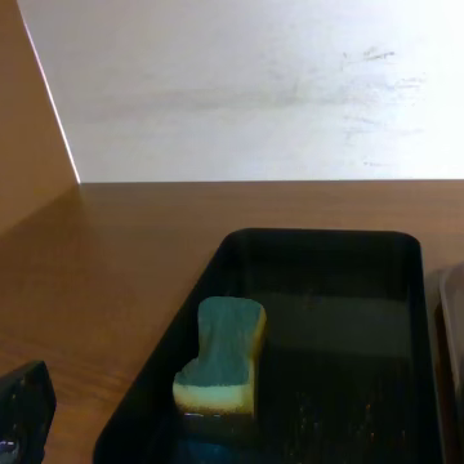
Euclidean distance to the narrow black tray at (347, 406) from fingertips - 21.6 centimeters
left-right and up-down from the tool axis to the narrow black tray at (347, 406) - right: 5.9 centimeters, down: 15.9 centimeters
